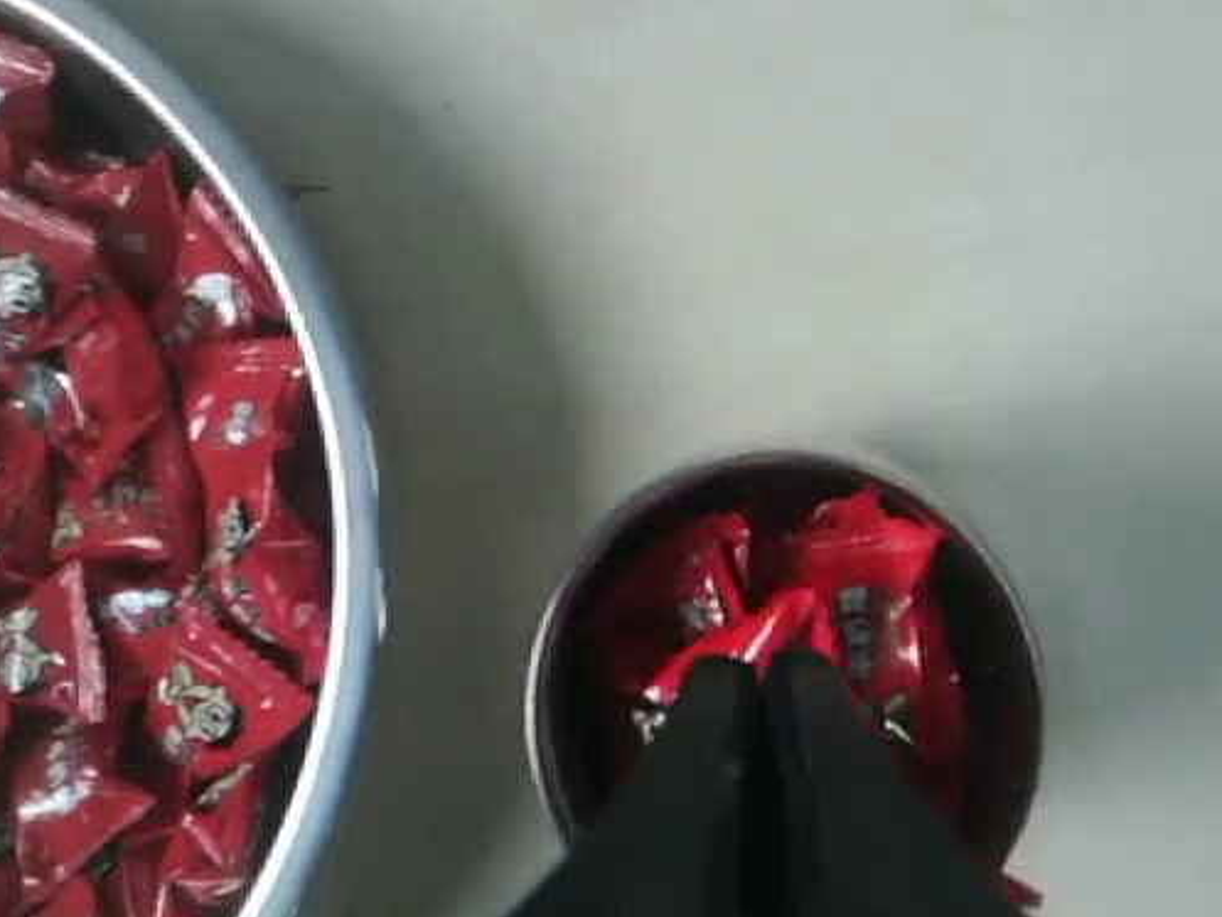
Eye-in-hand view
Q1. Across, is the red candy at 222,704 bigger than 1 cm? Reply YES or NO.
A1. YES

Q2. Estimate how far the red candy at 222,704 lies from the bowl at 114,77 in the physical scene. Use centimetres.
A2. 10.9

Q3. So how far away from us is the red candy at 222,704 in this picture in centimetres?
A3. 21.4

